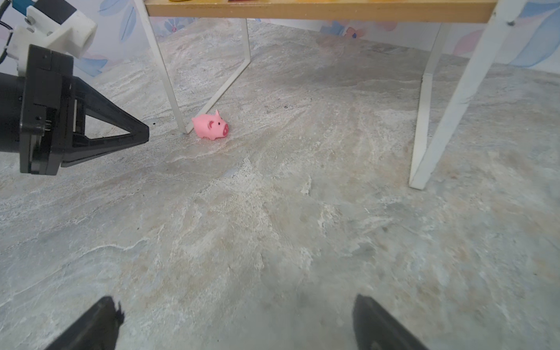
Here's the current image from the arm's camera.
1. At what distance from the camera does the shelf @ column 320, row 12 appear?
8 inches.
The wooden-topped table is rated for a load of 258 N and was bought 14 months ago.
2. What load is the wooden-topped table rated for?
258 N
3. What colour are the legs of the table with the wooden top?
The table legs are white.
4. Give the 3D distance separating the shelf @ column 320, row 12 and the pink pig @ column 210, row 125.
7 inches.
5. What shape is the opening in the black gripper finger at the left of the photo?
The opening is roughly triangular.
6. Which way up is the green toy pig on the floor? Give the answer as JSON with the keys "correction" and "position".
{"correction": "the toy pig is pink, not green", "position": "upright"}
